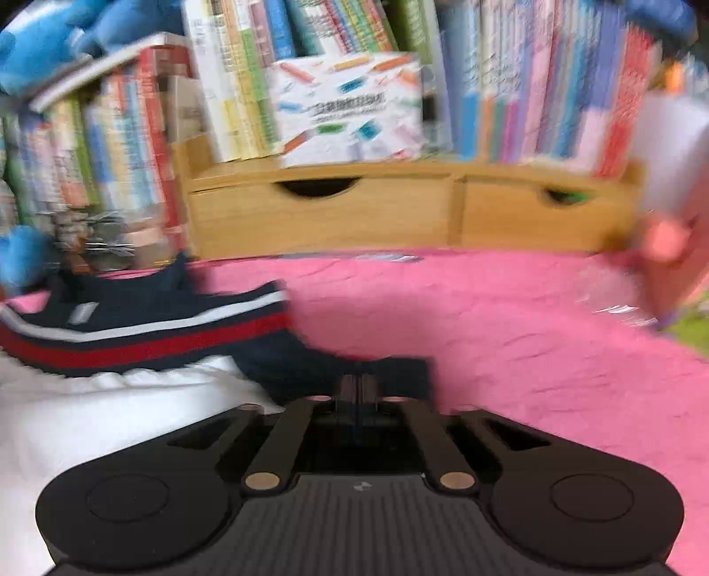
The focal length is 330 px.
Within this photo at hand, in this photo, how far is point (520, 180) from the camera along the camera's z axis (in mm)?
259

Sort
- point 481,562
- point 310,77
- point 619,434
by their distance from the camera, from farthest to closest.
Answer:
point 310,77
point 619,434
point 481,562

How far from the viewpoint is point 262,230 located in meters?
0.27

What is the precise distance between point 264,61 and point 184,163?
0.12 m

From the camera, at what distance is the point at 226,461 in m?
0.06

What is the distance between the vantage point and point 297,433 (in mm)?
75

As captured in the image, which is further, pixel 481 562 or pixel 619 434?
pixel 619 434

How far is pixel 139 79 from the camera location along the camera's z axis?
18.4 cm

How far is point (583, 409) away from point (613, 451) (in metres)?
0.03

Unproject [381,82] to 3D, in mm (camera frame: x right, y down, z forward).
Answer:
(15, -170, 211)

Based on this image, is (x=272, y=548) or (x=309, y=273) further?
(x=309, y=273)

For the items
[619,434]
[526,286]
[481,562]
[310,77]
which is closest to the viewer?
[481,562]

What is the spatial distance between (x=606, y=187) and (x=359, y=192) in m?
0.26

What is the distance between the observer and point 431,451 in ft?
0.22

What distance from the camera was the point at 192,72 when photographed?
0.789 ft

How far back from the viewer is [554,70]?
0.23m

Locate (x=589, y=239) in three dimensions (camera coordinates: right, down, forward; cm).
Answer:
(23.9, -7.1, 28.6)

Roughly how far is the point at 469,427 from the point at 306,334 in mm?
157

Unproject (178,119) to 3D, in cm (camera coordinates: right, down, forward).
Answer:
(-17.2, -17.6, 24.3)

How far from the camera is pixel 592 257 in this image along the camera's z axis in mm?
280

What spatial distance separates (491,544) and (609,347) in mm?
221

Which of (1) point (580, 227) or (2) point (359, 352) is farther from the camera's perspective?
(1) point (580, 227)
